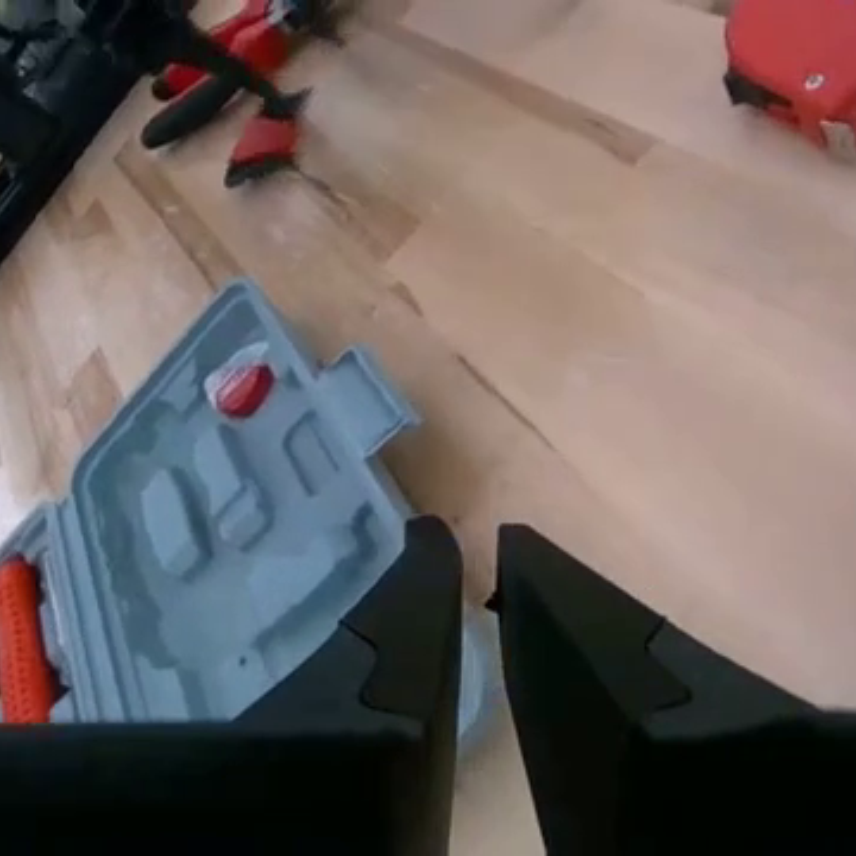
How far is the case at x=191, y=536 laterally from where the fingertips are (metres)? Roughly 0.091 m to the left.
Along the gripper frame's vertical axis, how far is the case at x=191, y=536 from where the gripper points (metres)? You'd move 0.081 m down.
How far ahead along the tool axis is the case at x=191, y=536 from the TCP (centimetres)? 15.6 cm.
